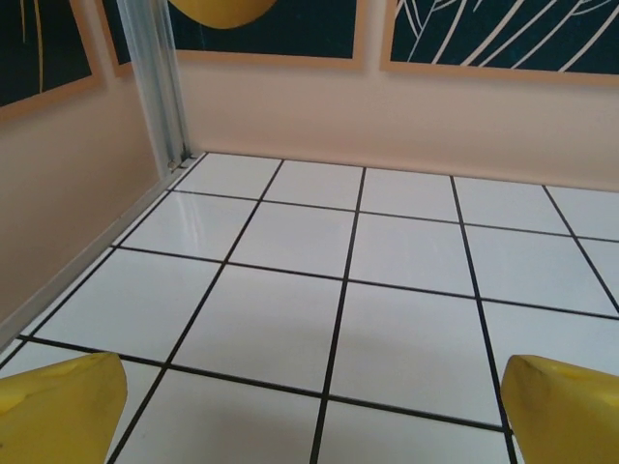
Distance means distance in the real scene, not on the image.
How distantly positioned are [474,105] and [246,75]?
0.889 feet

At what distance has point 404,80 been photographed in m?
0.432

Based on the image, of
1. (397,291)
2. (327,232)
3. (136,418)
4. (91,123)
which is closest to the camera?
(136,418)

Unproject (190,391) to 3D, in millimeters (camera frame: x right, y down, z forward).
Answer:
(-69, 92, 222)

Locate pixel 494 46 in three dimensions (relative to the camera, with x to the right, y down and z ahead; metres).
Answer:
(0.195, -0.195, 0.395)

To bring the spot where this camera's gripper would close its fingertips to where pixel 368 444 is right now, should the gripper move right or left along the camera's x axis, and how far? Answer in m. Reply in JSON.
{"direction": "right", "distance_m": 0.031}

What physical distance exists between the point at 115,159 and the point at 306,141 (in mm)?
228

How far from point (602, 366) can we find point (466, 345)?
81 millimetres

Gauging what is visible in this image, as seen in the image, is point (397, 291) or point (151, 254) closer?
point (397, 291)

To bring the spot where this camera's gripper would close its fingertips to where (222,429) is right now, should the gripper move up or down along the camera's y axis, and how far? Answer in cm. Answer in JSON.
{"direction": "down", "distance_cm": 7.1}

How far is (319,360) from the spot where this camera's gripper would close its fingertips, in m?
0.153

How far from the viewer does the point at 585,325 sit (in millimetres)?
264

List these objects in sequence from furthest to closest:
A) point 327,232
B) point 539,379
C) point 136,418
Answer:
1. point 327,232
2. point 136,418
3. point 539,379

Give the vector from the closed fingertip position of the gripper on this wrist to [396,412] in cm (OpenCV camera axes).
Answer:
(4.8, 6.6, 12.0)

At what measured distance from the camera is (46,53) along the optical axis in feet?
1.097

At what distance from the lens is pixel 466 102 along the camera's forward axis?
1.413 ft

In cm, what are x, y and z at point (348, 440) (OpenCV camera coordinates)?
(2.2, 10.9, 20.0)

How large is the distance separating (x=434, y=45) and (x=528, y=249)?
0.770 ft

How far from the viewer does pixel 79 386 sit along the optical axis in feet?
0.254

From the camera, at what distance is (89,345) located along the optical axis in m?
0.247

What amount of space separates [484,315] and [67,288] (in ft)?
1.018

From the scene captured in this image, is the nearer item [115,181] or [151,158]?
[115,181]

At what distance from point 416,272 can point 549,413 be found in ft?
0.769

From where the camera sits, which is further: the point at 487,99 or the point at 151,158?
the point at 151,158

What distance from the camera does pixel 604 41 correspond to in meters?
0.373

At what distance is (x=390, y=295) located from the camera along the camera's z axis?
0.941ft

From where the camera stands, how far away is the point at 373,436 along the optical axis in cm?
20.2
